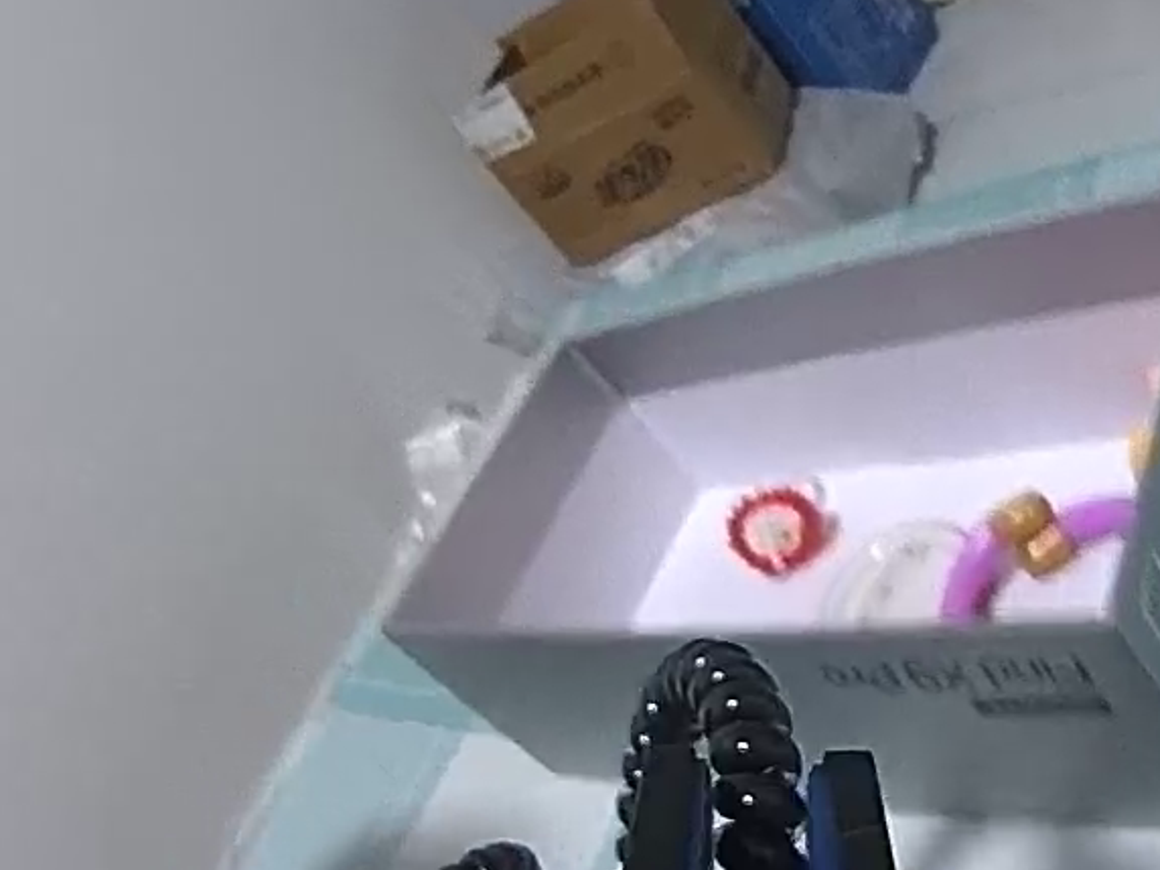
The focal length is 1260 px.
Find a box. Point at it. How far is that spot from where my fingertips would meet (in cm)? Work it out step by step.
Where the fingertips would meet: pixel (771, 807), depth ≈ 12.9 cm
Box: pixel (631, 100), depth ≈ 115.9 cm
Ahead = object depth - fingertip depth = 115.9 - 12.9 = 103.0 cm
Right of the fingertips ≈ -12.5 cm
Down from the fingertips ≈ -38.2 cm
Straight-line distance = √(ahead² + right² + down²) = √(103.0² + (-12.5)² + (-38.2)²) = 110.6 cm
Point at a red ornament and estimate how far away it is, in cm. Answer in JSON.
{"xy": [779, 530], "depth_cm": 30.3}
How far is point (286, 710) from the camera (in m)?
1.105
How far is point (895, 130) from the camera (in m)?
1.259
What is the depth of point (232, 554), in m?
1.076
